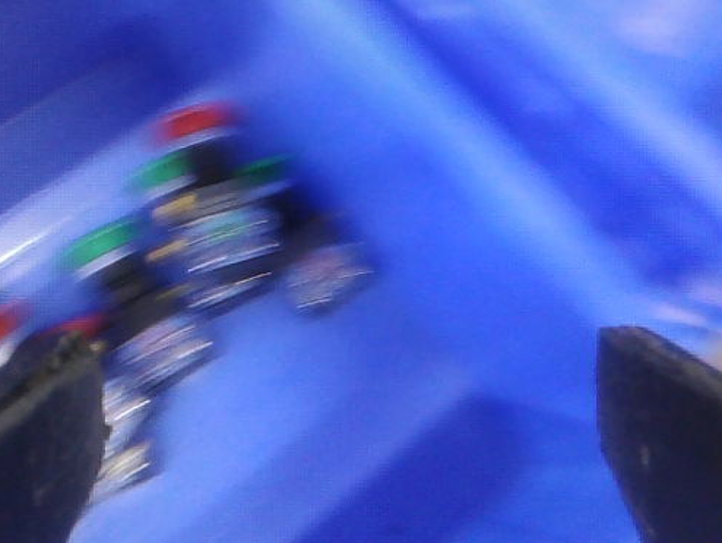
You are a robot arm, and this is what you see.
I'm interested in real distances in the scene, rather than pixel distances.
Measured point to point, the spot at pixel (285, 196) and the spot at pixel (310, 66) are three inches apart.
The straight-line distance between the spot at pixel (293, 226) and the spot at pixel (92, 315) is four inches.
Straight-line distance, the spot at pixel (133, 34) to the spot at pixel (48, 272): five inches.
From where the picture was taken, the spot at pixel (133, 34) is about fourteen inches away.
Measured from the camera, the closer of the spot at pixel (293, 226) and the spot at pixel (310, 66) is the spot at pixel (310, 66).
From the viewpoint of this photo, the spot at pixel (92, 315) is thirteen inches away.
